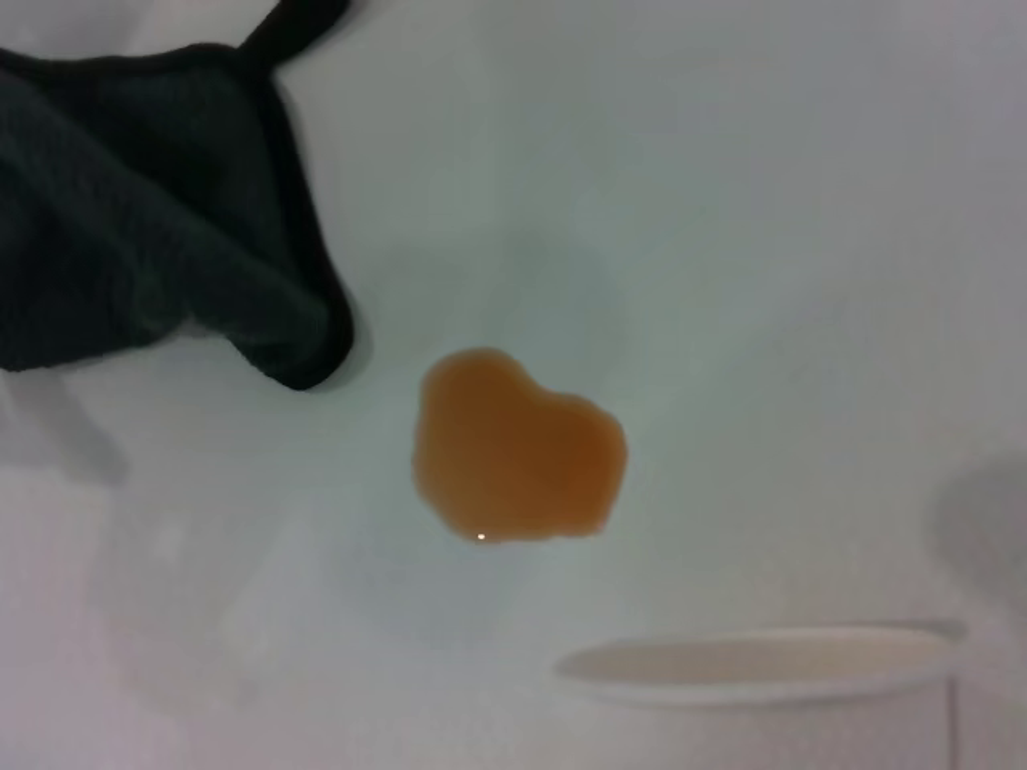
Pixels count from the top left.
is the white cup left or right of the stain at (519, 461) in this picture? right
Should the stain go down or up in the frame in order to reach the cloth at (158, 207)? up
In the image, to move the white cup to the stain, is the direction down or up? up
